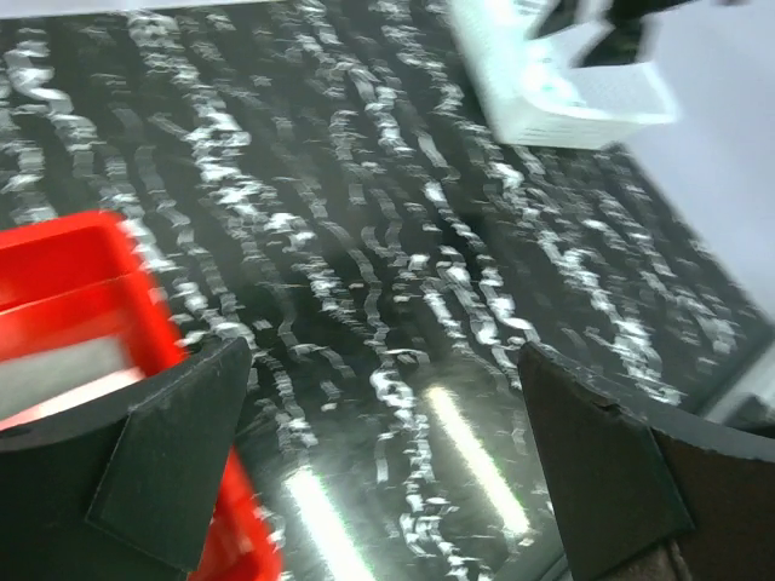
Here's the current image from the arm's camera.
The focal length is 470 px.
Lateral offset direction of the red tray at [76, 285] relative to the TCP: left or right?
Left.

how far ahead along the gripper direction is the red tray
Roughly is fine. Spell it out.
Seventeen centimetres.

